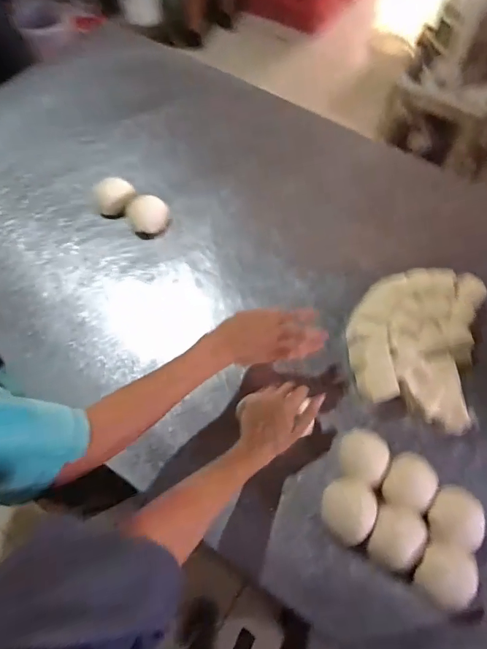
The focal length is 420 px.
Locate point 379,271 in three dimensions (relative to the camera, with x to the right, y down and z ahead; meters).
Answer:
(0.262, -0.103, 0.800)

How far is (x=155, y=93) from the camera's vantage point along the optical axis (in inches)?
41.71

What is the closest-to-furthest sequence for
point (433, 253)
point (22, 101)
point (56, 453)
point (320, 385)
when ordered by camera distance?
point (56, 453), point (320, 385), point (433, 253), point (22, 101)

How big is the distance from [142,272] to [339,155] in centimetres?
56.6

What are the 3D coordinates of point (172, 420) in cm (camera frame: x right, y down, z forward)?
(-11.1, 15.1, 67.5)

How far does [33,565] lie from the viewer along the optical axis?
30.0 cm

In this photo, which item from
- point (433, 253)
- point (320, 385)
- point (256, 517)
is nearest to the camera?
point (256, 517)

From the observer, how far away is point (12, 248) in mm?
826

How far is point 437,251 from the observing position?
2.934 ft

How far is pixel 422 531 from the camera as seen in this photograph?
1.916 ft

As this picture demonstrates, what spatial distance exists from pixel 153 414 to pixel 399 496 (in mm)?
365

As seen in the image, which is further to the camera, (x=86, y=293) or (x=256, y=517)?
(x=86, y=293)

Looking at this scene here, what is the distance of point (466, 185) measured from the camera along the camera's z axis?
90.1 cm

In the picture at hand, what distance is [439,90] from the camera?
1.496m

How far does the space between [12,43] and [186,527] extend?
2.075 metres

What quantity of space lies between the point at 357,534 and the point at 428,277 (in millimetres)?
445

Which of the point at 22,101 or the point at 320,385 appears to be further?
the point at 22,101

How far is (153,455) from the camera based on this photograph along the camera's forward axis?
2.164 ft

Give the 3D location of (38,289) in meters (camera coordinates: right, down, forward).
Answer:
(-0.381, -0.066, 0.798)

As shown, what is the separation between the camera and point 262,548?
0.623 metres

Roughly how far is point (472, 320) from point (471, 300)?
0.041 metres

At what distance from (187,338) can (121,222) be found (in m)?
0.285

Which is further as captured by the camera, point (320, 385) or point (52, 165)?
point (52, 165)
